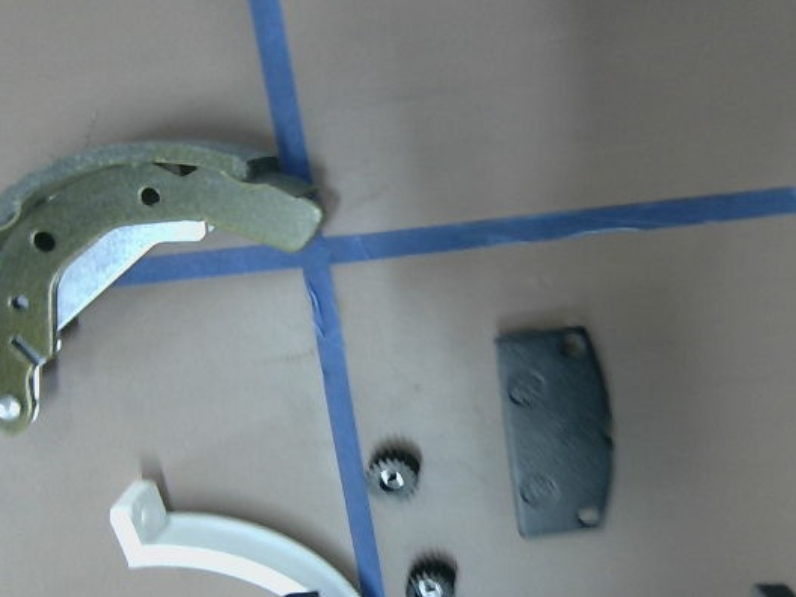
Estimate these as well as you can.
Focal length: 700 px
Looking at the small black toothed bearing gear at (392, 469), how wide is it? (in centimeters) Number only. 2.0
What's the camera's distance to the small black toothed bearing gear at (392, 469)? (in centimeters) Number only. 28.5
